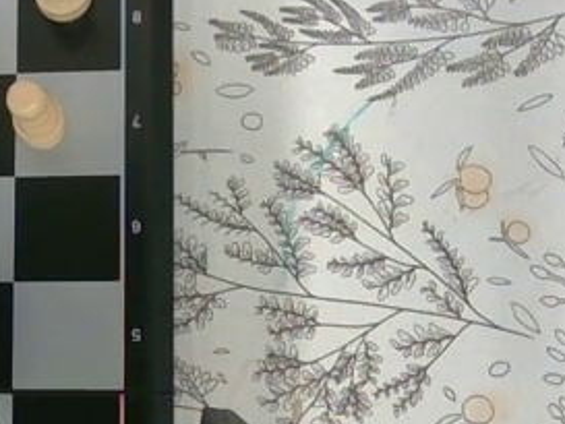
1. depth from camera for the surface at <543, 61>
approx. 12 in
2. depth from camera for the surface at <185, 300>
approx. 11 in
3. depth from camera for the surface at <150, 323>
approx. 10 in
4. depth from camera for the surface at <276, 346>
approx. 11 in
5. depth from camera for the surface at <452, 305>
approx. 11 in
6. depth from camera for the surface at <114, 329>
approx. 10 in
